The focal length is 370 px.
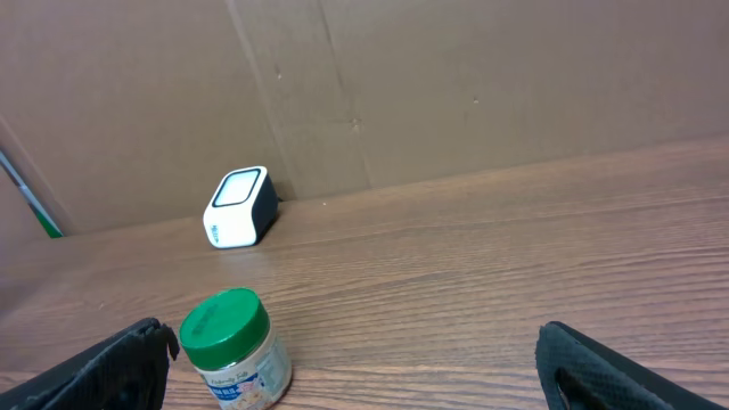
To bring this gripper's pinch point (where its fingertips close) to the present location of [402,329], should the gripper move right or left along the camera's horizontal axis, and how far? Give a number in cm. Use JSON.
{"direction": "right", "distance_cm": 3.9}

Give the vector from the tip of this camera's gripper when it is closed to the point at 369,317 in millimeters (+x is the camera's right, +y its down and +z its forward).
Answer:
(9, 79, 277)

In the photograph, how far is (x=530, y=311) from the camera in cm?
32.5

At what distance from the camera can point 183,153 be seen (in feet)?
2.370

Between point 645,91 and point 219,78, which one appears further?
point 219,78

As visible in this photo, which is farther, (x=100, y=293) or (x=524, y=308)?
(x=100, y=293)

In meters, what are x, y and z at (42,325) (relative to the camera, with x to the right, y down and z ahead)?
(-0.459, 0.175, 0.527)

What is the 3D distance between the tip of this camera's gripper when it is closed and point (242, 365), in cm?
21.6

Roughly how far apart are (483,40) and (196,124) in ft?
1.690

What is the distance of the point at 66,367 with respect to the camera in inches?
2.63

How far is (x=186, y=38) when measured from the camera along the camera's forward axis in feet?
2.004

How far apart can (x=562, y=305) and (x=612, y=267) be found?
0.238 feet

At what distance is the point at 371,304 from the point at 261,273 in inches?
7.26

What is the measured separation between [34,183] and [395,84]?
2.893 ft

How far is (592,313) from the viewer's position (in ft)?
1.003

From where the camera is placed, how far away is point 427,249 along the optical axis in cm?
44.9

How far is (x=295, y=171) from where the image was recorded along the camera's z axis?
68.5 centimetres

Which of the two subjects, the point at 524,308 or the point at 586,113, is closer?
the point at 524,308

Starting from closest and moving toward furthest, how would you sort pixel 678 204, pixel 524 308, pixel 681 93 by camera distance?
pixel 524 308
pixel 678 204
pixel 681 93

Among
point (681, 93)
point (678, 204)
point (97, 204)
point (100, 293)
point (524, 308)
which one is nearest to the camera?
point (524, 308)

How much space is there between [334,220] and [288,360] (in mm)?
289

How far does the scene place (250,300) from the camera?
300 millimetres

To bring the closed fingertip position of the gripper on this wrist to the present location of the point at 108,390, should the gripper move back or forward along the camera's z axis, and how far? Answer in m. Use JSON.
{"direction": "back", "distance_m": 0.021}

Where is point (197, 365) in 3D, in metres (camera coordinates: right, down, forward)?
(-0.122, 0.120, 0.273)

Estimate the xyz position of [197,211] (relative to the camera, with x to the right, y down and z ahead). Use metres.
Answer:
(-0.348, 0.017, 0.785)

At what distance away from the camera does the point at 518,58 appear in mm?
520

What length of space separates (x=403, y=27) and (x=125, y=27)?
1.561 ft
